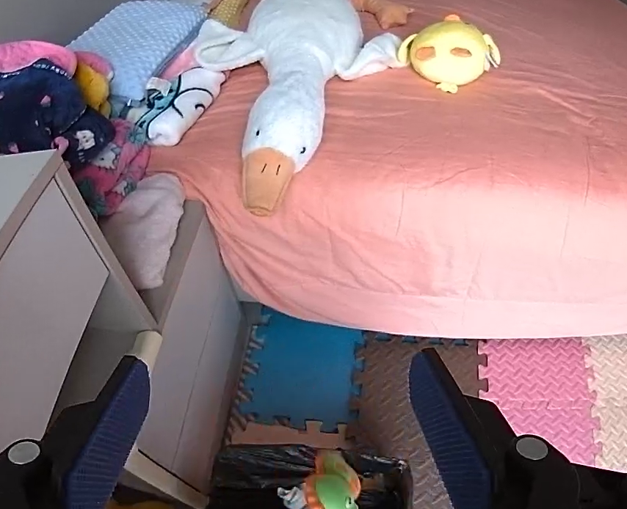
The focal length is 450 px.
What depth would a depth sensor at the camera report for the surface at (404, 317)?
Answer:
957 mm
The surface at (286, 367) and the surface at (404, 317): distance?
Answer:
301 mm
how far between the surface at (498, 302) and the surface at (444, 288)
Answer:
131 mm
